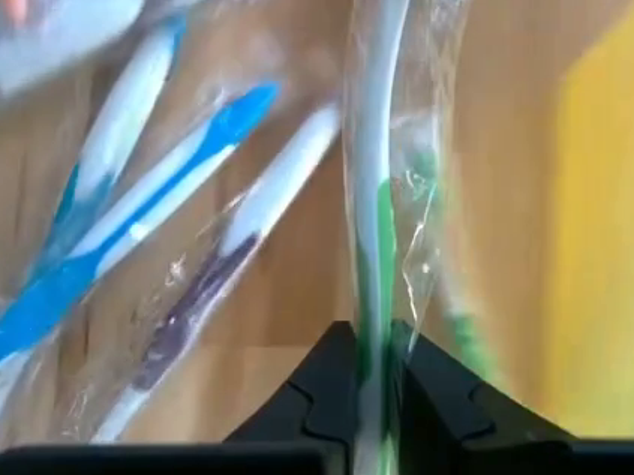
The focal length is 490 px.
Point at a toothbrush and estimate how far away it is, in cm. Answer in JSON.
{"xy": [173, 180], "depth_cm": 15.2}
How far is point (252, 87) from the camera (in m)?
0.162
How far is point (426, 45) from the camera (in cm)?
17.6
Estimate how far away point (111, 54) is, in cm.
15.3
